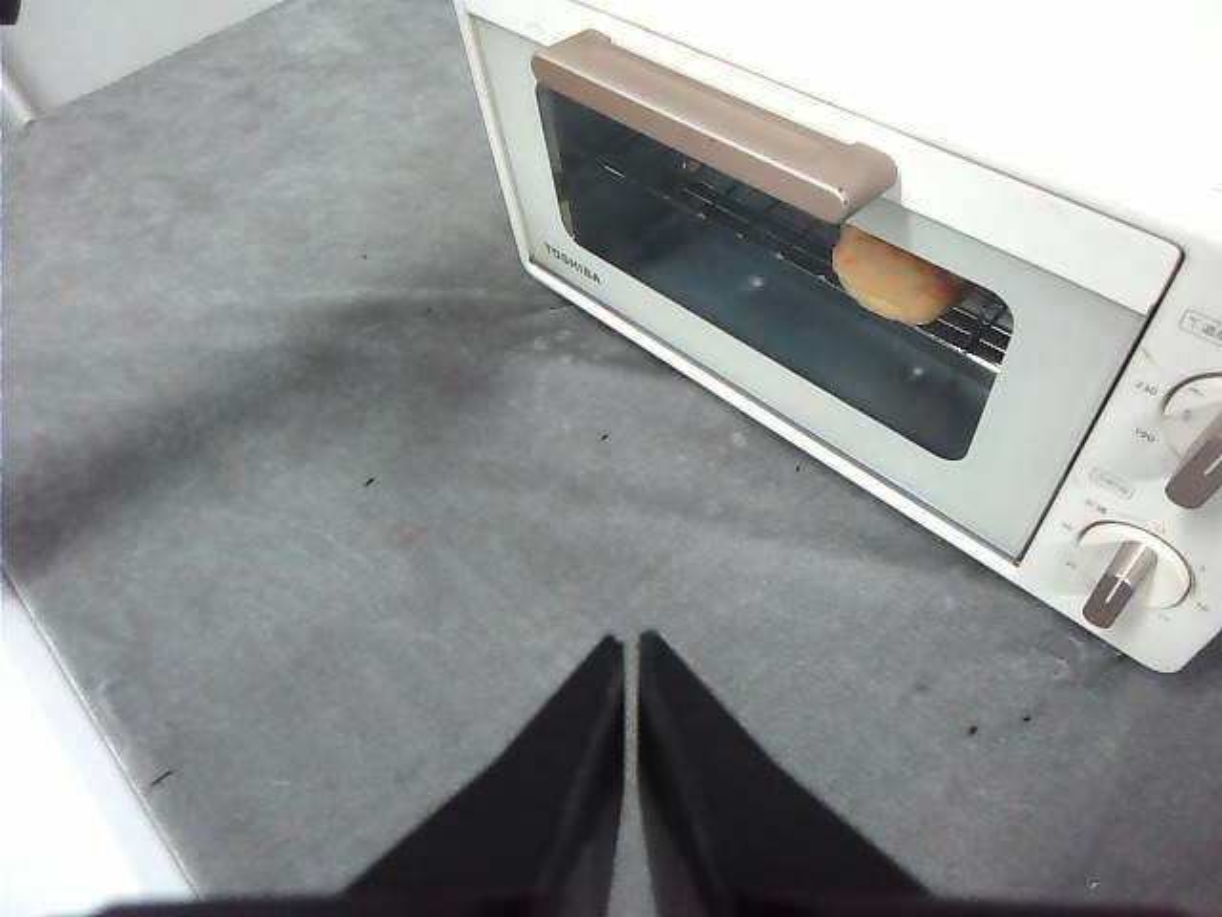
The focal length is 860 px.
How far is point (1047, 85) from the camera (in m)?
0.242
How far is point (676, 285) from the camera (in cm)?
43.9
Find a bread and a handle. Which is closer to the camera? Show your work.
Bread: at (898, 285), depth ≈ 31.5 cm
Handle: at (816, 172), depth ≈ 25.0 cm
Depths: 25.0 < 31.5
Closer to the camera: handle
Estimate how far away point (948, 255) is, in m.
0.266
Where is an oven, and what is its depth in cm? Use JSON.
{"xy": [673, 220], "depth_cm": 46.4}
